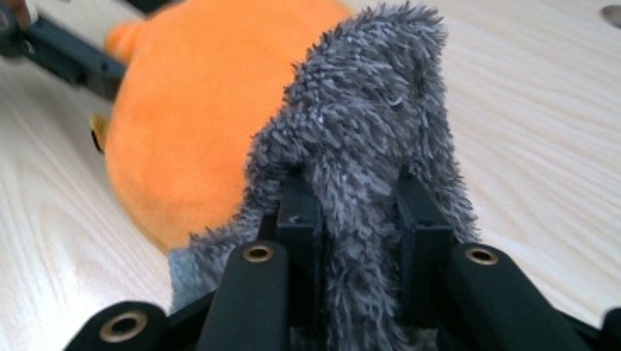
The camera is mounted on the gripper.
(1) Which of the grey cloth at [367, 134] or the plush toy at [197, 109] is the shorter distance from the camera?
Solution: The grey cloth
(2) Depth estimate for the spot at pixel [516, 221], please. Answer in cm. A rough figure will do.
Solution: 20 centimetres
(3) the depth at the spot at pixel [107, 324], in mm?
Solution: 57 millimetres
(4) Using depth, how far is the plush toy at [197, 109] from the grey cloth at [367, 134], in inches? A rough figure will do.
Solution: 3 inches
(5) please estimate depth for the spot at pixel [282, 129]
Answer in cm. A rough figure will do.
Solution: 9 centimetres
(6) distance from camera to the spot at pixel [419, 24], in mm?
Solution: 86 millimetres
